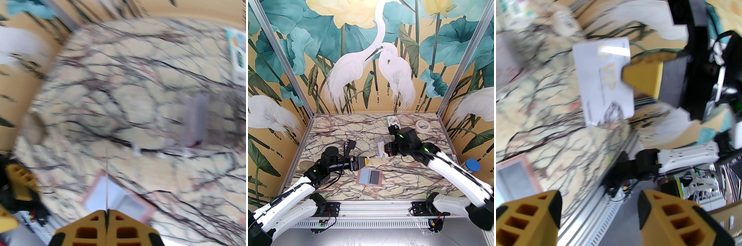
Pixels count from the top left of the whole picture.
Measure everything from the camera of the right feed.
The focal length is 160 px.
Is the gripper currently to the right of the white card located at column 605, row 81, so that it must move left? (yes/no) No.
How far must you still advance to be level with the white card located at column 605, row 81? ~0.085 meters.
